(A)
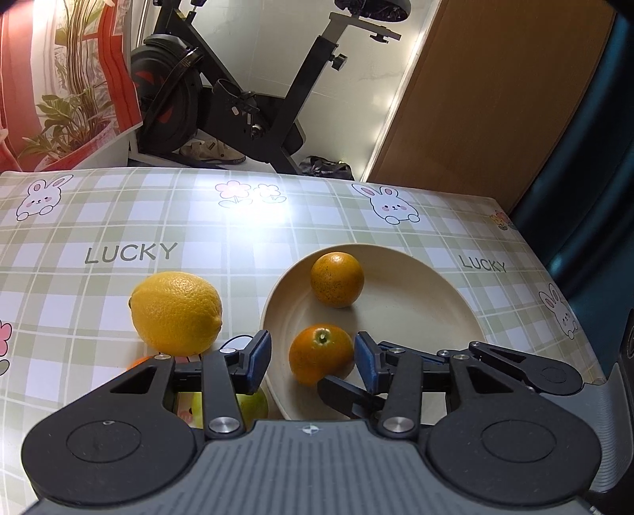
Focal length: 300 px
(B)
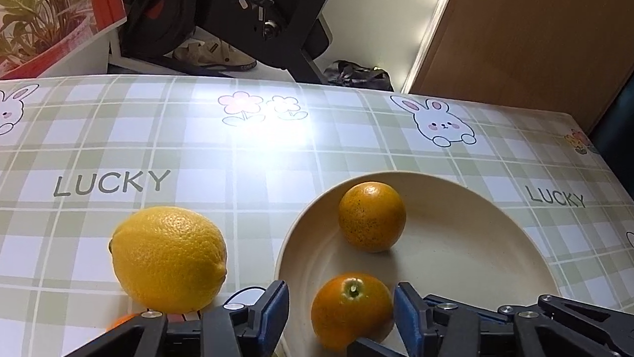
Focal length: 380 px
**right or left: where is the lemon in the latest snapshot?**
left

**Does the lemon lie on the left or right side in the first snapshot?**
left

